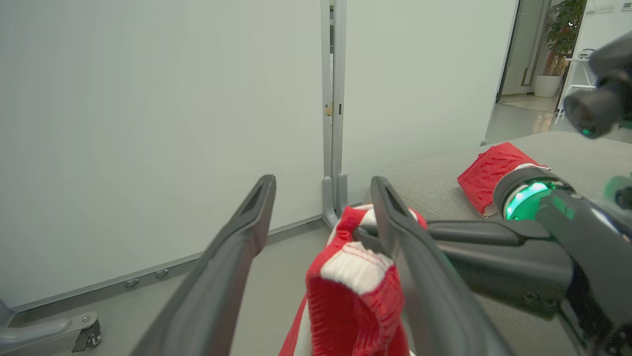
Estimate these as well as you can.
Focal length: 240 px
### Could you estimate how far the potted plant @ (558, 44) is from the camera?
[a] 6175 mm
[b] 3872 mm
[b]

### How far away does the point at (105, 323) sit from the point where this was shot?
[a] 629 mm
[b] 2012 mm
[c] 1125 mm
[a]

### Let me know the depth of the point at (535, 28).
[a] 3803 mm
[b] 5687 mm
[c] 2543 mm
[a]

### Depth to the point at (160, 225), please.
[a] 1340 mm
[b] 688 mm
[b]

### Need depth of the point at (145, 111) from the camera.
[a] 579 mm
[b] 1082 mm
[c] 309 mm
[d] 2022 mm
[a]

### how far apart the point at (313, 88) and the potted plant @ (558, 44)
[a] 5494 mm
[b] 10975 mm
[a]

